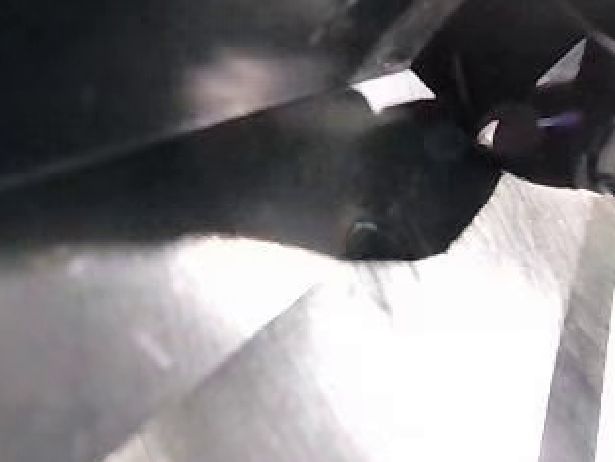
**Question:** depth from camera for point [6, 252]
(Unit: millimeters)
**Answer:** 61 mm.

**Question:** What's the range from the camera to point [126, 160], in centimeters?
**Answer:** 7.5 cm.

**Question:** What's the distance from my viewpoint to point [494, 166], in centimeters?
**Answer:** 12.7 cm.

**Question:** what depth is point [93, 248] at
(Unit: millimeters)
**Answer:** 67 mm.

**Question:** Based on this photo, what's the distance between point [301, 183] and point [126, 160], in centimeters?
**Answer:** 2.9 cm.

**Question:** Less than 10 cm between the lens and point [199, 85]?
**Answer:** Yes.

